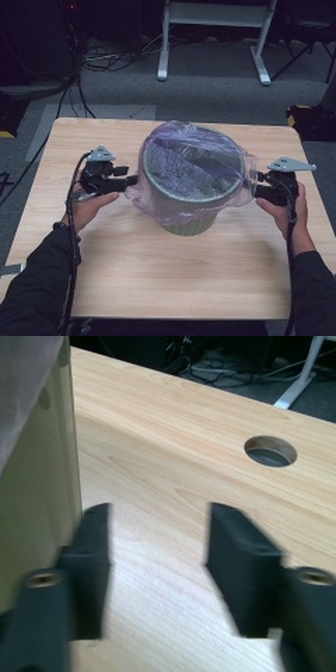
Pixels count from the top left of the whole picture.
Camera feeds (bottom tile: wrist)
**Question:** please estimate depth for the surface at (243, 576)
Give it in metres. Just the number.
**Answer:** 0.078

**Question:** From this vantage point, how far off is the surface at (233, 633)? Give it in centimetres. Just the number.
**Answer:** 18.9

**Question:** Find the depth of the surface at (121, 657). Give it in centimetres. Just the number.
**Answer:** 17.4

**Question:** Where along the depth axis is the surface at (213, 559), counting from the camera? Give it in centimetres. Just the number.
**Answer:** 9.6

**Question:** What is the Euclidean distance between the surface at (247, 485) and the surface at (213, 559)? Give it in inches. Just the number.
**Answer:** 7.6

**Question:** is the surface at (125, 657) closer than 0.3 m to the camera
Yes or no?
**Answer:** Yes

